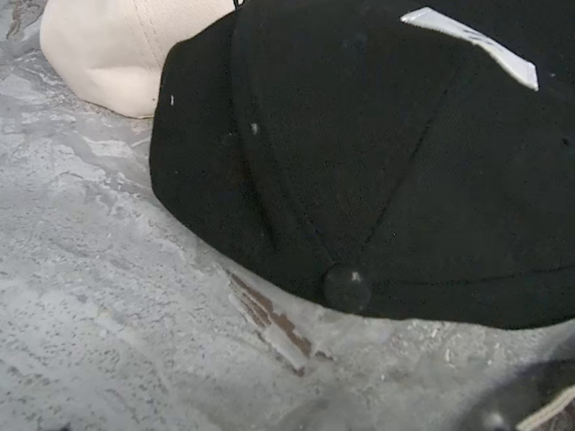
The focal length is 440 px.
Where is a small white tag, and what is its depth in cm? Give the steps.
Position in the image: (426, 18)
Endpoints: (413, 12), (537, 77)
Size in the image = √((537 − 413)² + (77 − 12)²) = 140 px
True size ≈ 4.6 cm
Distance = focal length × true size ÷ size in the image = 440 × 4.6 ÷ 140 = 14.5 cm
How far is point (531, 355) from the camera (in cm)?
16.3
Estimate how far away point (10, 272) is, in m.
0.189
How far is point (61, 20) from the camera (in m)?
0.231
